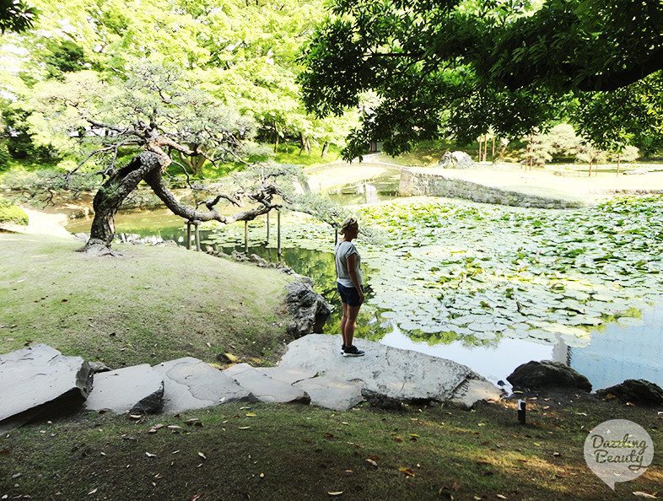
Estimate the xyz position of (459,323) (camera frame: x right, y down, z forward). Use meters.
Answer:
(1.80, 1.02, 5.41)

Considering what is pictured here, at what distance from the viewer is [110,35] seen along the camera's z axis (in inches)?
682

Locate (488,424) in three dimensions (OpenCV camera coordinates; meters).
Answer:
(1.24, 1.37, 3.03)

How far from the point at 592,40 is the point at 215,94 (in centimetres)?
1742

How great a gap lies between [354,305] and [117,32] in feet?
70.0

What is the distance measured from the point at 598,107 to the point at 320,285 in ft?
18.3

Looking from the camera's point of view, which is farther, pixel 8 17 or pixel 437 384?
pixel 437 384

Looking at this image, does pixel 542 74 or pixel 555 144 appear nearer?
pixel 542 74

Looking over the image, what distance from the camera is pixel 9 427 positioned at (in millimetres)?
2234

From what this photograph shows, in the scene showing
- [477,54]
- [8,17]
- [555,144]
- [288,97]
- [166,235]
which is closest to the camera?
[8,17]

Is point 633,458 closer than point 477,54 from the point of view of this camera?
Yes

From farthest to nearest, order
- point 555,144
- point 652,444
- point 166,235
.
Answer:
point 555,144 > point 166,235 > point 652,444

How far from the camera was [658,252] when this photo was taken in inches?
297

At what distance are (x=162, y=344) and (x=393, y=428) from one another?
2.81 meters

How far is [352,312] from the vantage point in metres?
4.23

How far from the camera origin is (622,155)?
24.7 meters

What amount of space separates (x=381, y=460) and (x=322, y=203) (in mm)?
5953

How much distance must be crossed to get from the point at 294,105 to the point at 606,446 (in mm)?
19062

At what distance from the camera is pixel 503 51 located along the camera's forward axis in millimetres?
2721

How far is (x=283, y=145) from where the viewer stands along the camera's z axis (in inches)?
1171

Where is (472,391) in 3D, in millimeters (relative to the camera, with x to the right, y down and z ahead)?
(1350, 1350, 3678)

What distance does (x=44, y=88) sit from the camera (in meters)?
11.9

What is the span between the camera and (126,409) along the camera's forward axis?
261cm
